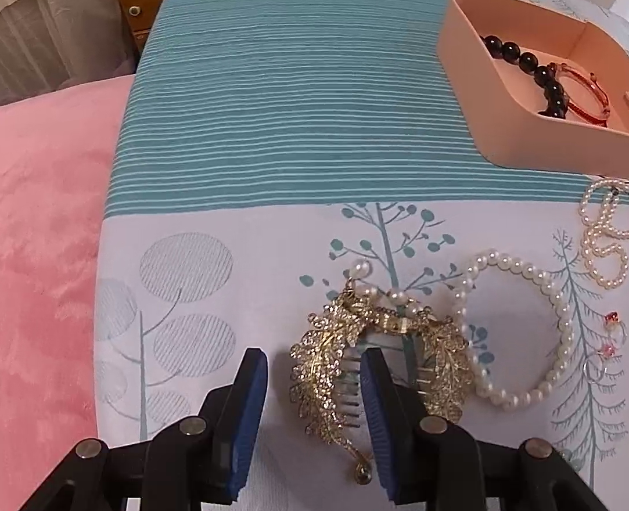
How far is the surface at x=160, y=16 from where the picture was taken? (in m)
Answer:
Approximately 0.218 m.
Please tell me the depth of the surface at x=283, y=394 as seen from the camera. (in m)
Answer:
Somewhere near 0.135 m.
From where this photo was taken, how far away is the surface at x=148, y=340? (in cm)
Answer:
14.0 cm, roughly.
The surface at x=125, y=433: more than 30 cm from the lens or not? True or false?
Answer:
false
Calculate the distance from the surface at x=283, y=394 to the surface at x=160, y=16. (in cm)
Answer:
Close to 28.2 cm.
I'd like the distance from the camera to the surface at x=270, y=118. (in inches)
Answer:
Looks like 7.1 in.
